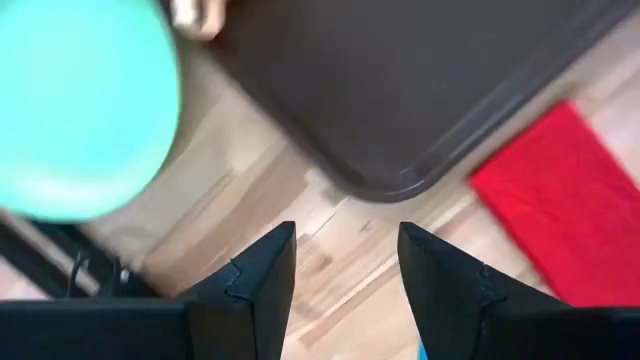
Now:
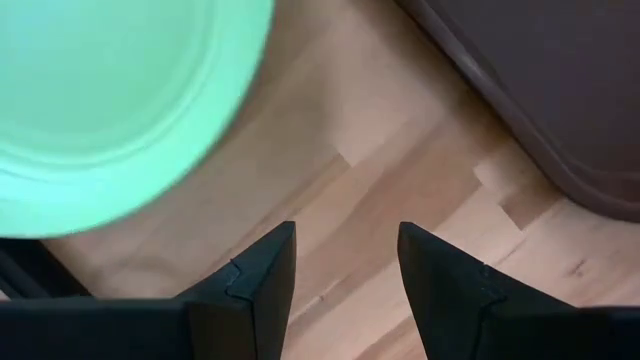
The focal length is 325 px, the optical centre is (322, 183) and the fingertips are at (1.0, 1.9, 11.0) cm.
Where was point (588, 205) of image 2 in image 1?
[363, 196]
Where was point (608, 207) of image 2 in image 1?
[374, 196]
